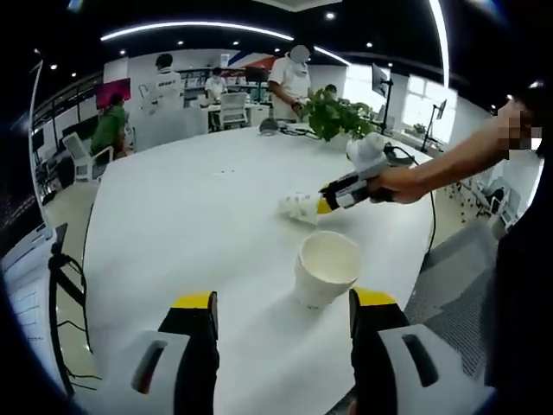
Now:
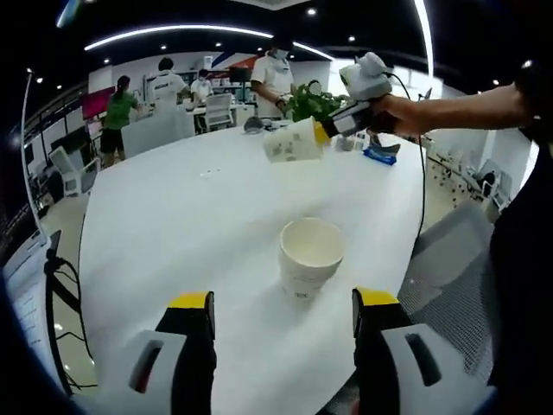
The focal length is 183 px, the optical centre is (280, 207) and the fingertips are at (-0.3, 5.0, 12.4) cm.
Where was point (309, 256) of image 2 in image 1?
[326, 271]
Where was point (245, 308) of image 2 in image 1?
[256, 316]
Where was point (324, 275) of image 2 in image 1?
[338, 290]
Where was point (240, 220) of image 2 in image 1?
[254, 226]
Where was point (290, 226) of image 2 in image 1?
[310, 239]
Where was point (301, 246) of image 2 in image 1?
[318, 261]
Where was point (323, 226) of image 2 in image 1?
[342, 241]
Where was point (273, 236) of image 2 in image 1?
[287, 245]
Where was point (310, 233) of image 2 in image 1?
[329, 248]
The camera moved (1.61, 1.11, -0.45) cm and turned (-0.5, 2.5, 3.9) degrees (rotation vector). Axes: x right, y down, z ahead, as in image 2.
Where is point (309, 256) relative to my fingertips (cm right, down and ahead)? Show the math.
Same point in image 1: (326, 271)
Lens distortion: too large to triangulate
Depth ≈ 18.3 cm
Right of the camera ≈ 3.0 cm
Down from the camera ≈ 5.1 cm
From the fingertips = (right, down, depth) - fingertips = (3.0, 5.1, 18.3) - (-0.3, 5.0, 12.4) = (3.3, 0.1, 5.9) cm
Between the fingers? no
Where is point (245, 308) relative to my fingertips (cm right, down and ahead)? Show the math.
Same point in image 1: (256, 316)
Lens distortion: too large to triangulate
Depth ≈ 22.8 cm
Right of the camera ≈ -4.9 cm
Down from the camera ≈ 14.4 cm
From the fingertips = (right, down, depth) - fingertips = (-4.9, 14.4, 22.8) - (-0.3, 5.0, 12.4) = (-4.6, 9.4, 10.4) cm
Between the fingers? no
